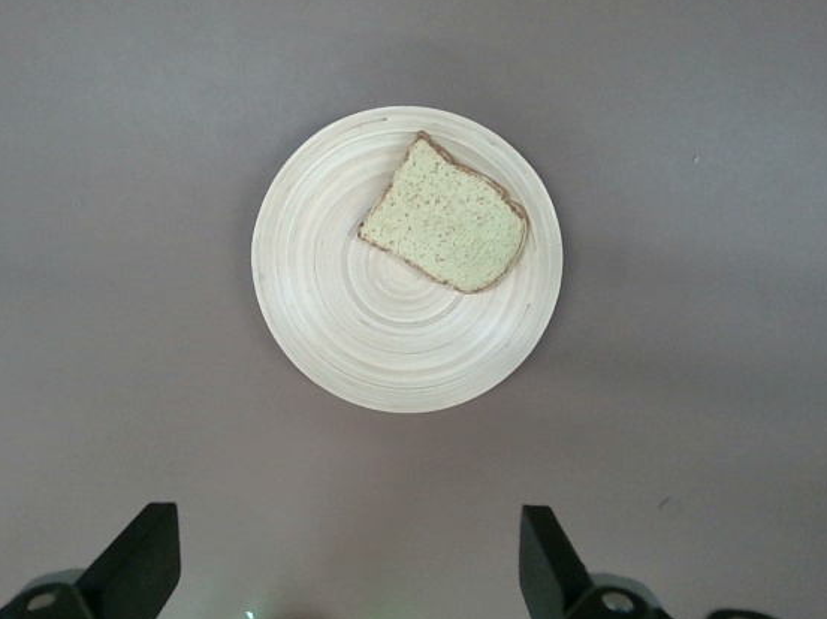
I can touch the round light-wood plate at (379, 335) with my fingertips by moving 0 cm right, 1 cm up and 45 cm forward.
